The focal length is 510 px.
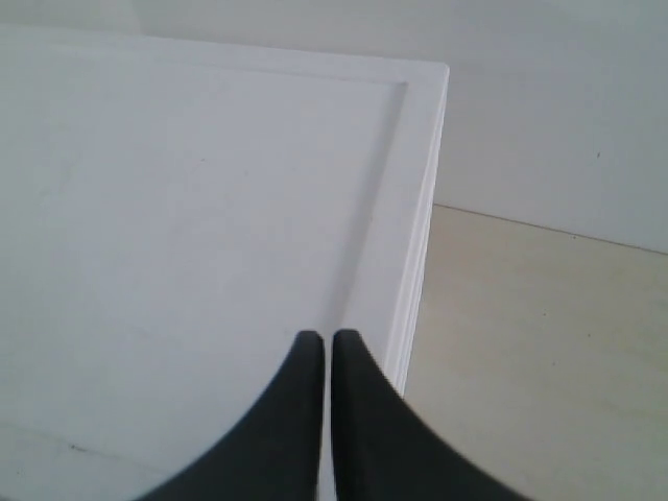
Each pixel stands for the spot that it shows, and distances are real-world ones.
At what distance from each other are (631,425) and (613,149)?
0.206m

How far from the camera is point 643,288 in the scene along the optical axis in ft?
1.467

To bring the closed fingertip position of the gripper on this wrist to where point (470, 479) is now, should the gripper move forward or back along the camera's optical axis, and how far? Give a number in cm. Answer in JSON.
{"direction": "back", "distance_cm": 5.6}

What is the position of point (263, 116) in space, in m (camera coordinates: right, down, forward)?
(-0.033, -0.054, 0.245)

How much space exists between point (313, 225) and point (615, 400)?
0.318m

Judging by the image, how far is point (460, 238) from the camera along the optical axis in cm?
49.7

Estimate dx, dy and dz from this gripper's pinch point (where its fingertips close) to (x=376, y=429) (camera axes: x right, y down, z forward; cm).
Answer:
(0.7, -0.2, -4.3)

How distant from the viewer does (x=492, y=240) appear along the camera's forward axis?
1.613 feet

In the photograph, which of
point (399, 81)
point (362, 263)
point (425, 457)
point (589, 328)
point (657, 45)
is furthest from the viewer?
point (589, 328)

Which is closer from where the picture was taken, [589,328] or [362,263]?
[362,263]

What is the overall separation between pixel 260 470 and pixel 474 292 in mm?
416

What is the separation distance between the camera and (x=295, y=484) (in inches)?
2.42

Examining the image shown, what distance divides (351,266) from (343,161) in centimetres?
5.5

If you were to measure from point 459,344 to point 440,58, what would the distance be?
0.230 metres

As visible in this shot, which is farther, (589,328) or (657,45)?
(589,328)

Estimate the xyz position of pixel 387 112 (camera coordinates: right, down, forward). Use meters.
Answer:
(0.026, -0.054, 0.239)

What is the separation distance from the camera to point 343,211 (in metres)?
0.204

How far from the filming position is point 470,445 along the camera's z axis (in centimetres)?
37.8

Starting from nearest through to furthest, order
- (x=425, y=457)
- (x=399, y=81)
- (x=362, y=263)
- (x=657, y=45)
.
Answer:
(x=425, y=457)
(x=362, y=263)
(x=399, y=81)
(x=657, y=45)

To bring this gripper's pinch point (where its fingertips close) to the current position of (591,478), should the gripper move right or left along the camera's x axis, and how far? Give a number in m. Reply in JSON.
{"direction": "right", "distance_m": 0.179}

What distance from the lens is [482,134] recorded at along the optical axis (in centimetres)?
43.7

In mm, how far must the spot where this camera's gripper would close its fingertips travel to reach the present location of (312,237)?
83

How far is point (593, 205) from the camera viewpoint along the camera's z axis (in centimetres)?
45.2

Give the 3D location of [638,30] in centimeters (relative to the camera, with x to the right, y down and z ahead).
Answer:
(19.5, -12.6, 33.0)

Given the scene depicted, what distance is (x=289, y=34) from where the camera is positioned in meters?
0.430

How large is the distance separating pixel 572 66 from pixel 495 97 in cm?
5.9

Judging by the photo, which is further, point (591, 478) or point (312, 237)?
point (591, 478)
